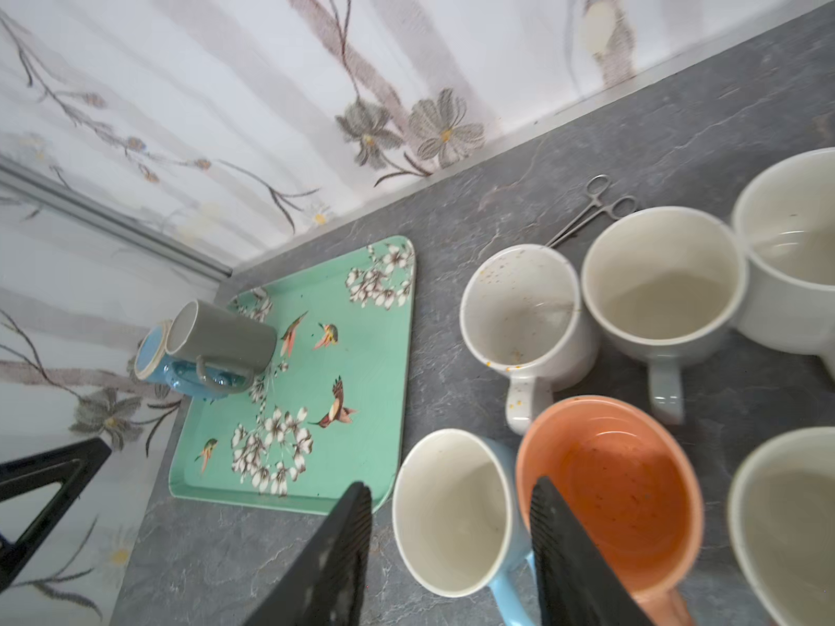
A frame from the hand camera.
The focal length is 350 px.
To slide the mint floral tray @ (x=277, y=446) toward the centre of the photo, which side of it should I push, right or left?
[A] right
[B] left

B

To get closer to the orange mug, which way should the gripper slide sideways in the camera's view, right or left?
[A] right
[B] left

A

